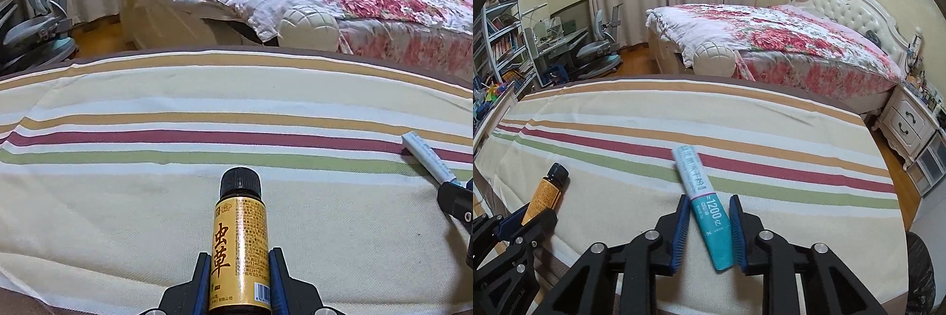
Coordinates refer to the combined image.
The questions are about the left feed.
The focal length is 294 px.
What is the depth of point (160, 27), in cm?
103.0
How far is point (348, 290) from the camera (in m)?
0.12
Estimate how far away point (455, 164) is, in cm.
17.3
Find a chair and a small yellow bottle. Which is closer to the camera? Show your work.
Chair: at (39, 31), depth ≈ 133.3 cm
Small yellow bottle: at (238, 251), depth ≈ 10.7 cm
Comparison: 10.7 < 133.3
Closer to the camera: small yellow bottle
